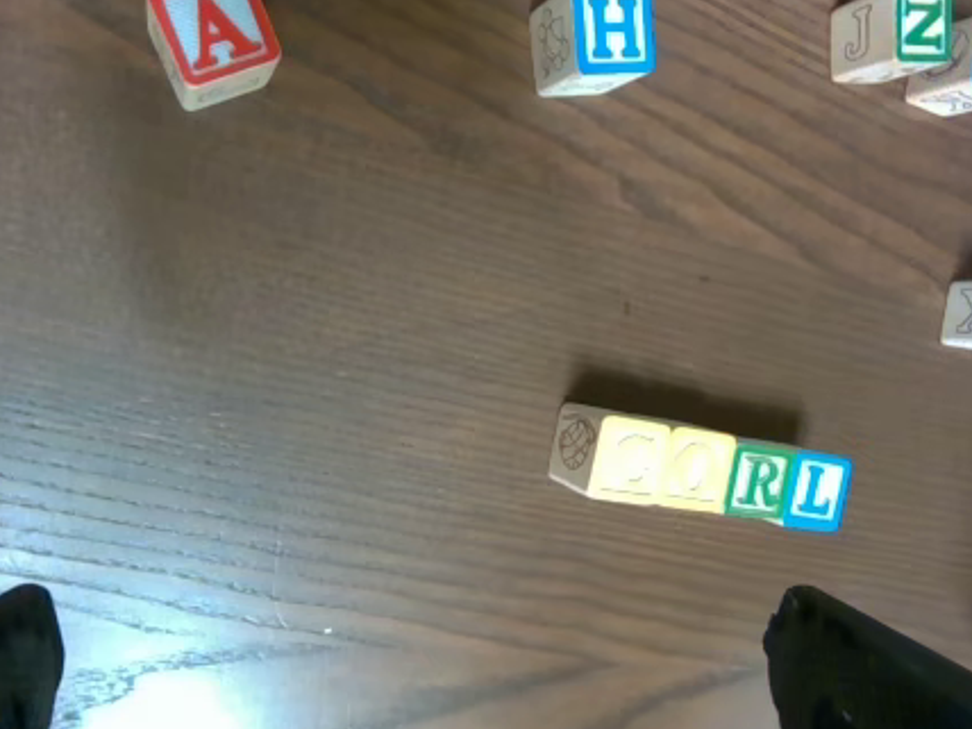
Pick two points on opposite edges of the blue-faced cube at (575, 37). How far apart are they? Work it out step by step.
True size ≈ 4.0 cm
Opposite edges: (533, 41), (653, 32)
Size in pixels = √((653 - 533)² + (41 - 32)²) = 120 px
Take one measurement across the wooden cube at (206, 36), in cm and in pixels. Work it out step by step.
True size ≈ 3.1 cm
Opposite edges: (160, 52), (266, 16)
Size in pixels = √((266 - 160)² + (52 - 16)²) = 112 px
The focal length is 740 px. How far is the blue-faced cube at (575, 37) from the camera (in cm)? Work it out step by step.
Depth = focal length × true size / size in pixels = 740 × 4.0 / 120 = 24.7 cm
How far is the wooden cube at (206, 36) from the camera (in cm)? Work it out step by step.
Depth = focal length × true size / size in pixels = 740 × 3.1 / 112 = 20.5 cm
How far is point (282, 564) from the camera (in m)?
0.259
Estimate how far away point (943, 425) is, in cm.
35.2
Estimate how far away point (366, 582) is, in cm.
26.9
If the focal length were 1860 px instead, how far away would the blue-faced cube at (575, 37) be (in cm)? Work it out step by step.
Depth = focal length × true size / size in pixels = 1860 × 4.0 / 120 = 62.0 cm
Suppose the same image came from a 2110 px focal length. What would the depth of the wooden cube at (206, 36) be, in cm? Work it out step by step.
Depth = focal length × true size / size in pixels = 2110 × 3.1 / 112 = 58.4 cm
